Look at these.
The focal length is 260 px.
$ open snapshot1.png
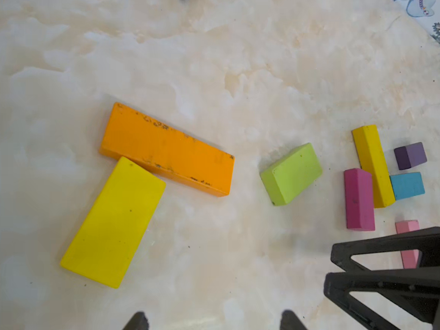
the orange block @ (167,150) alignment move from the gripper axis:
3 cm to the left and 3 cm up
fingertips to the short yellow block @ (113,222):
5 cm to the left, 1 cm up and 5 cm forward
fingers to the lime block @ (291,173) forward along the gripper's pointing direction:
13 cm
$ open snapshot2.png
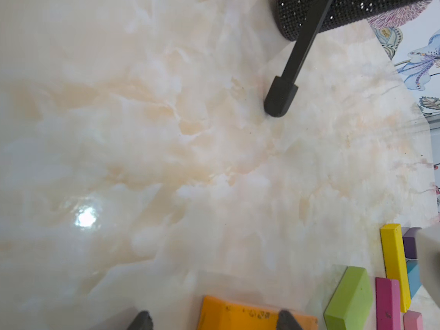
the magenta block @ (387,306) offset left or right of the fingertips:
18 cm to the right
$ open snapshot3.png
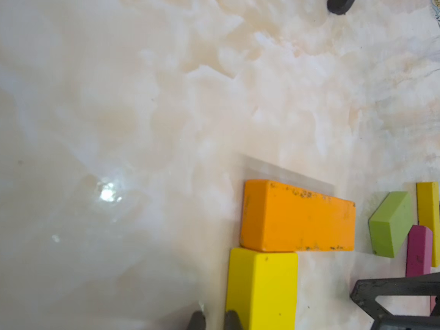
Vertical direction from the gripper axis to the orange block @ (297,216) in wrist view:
up
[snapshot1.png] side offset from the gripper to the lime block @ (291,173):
6 cm to the right
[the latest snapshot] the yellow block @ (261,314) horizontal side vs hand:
right
